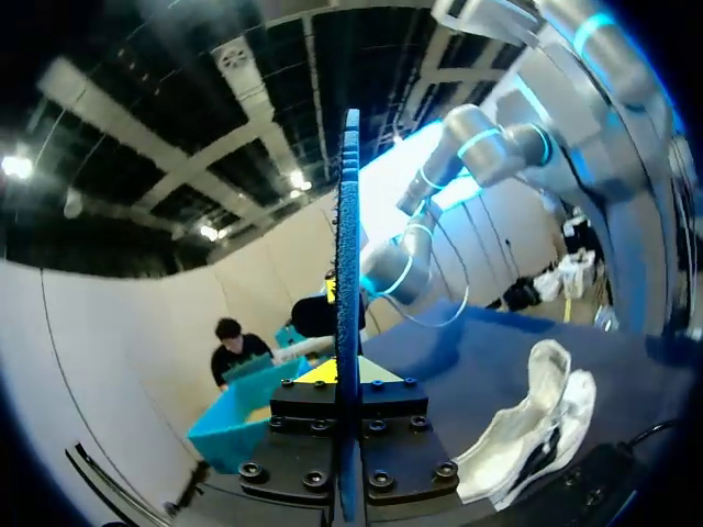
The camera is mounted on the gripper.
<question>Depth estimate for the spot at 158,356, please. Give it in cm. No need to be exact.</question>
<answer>148</answer>
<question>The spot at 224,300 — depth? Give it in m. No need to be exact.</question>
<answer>2.61</answer>
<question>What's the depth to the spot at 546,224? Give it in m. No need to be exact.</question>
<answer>2.05</answer>
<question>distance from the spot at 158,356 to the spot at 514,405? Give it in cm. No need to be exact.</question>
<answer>244</answer>
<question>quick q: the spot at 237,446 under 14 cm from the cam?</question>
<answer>no</answer>
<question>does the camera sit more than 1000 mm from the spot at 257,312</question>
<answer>yes</answer>
